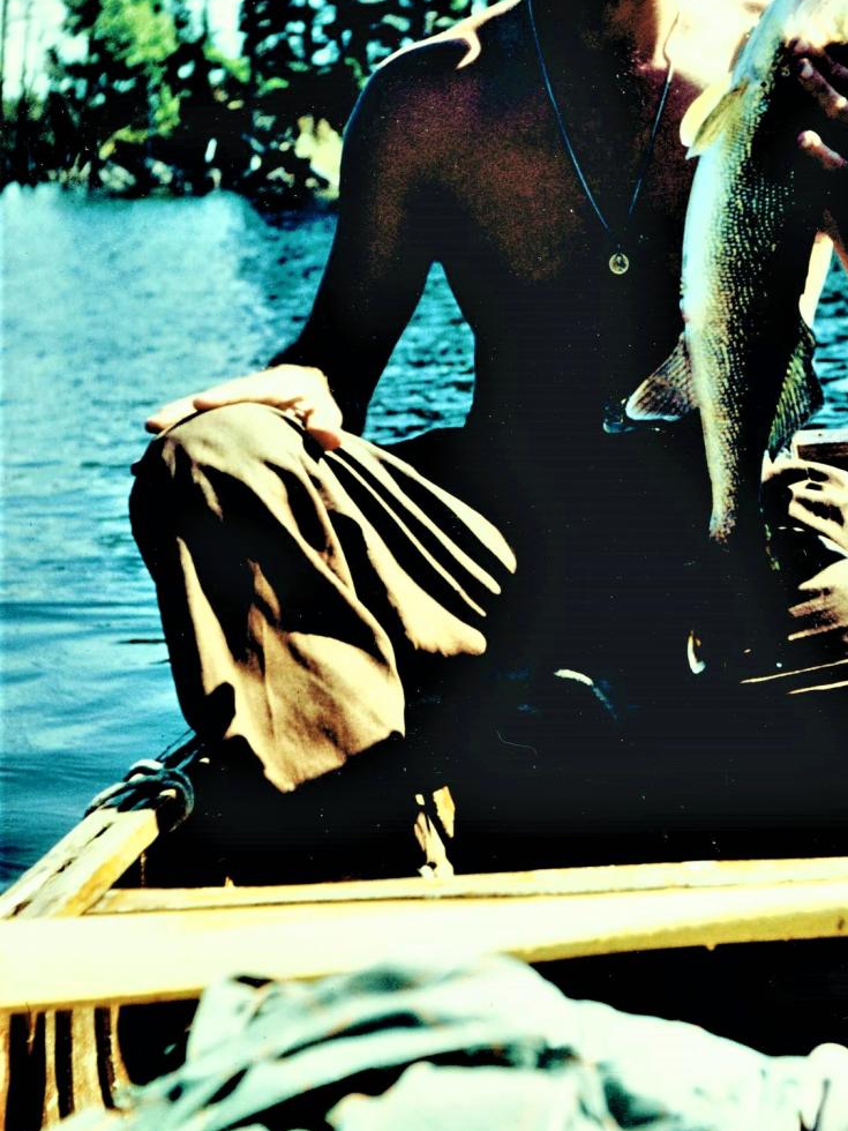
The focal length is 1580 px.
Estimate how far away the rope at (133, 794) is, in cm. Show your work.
Edge pixels: (94, 798), (192, 813)
Physical size ~ 17.8 cm
Apparent size = sqrt((192 - 94)**2 + (813 - 798)**2) = 99 px
Depth = focal length * physical size / apparent size = 1580 * 17.8 / 99 = 284.1 cm
